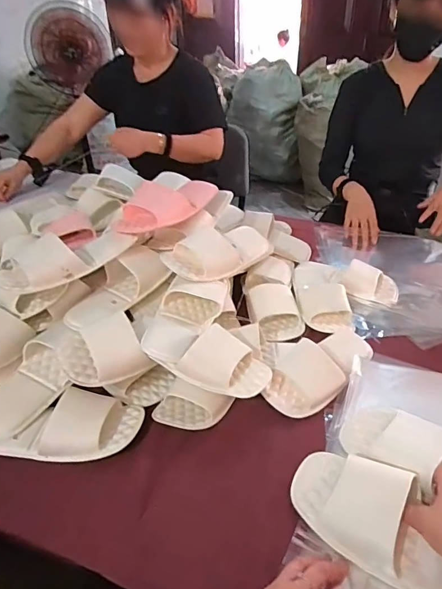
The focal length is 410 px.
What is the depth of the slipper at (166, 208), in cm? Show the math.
Opposite edges: (114, 229), (218, 190)
Actual span parallel to the image plane ≈ 20.9 cm
Apparent span = √((218 - 114)² + (229 - 190)²) = 111 px
Depth = focal length × actual span / apparent span = 410 × 20.9 / 111 = 77.2 cm
